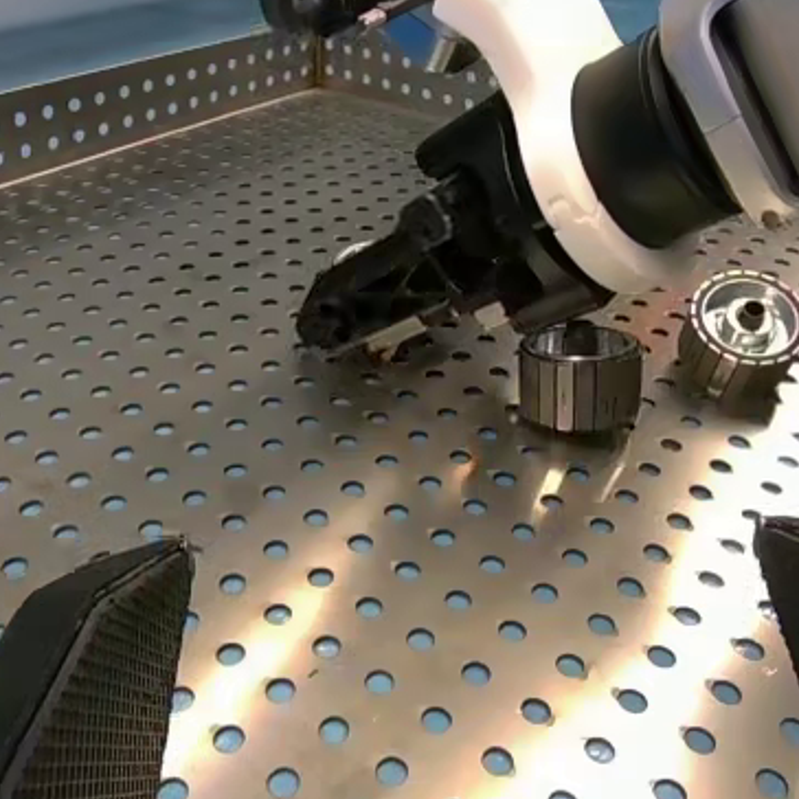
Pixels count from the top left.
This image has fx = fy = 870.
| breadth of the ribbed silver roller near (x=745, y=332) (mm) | 37 |
